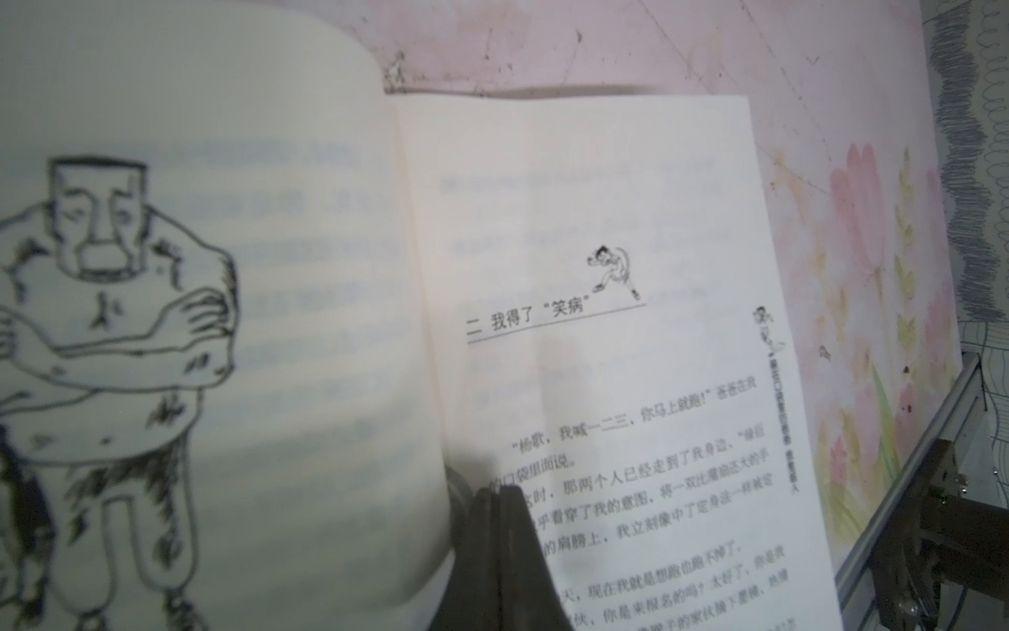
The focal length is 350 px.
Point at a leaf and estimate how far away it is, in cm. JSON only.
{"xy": [888, 439], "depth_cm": 27.5}
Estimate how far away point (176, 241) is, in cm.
6.2
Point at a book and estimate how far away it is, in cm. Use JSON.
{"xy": [348, 303], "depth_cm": 7.3}
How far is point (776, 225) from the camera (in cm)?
19.8
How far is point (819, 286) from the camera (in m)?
0.223
